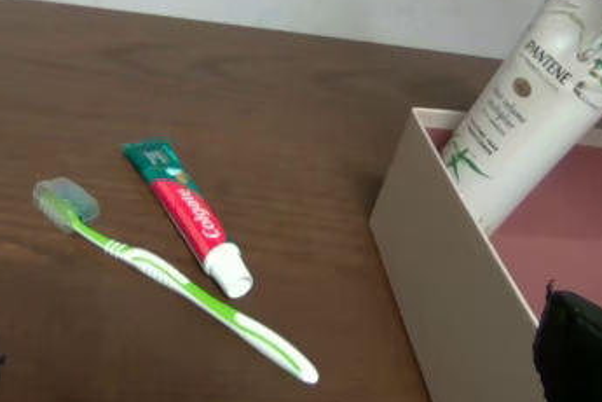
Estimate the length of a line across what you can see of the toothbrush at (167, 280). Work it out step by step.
True size ~ 18.8 cm
Opposite edges: (37, 183), (303, 382)
Apparent size = sqrt((303 - 37)**2 + (382 - 183)**2) = 332 px
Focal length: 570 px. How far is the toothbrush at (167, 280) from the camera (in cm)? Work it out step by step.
Depth = focal length * true size / apparent size = 570 * 18.8 / 332 = 32.3 cm
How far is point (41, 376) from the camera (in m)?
0.250
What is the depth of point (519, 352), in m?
0.212
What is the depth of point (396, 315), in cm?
31.7
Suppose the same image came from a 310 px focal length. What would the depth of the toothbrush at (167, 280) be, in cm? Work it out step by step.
Depth = focal length * true size / apparent size = 310 * 18.8 / 332 = 17.6 cm
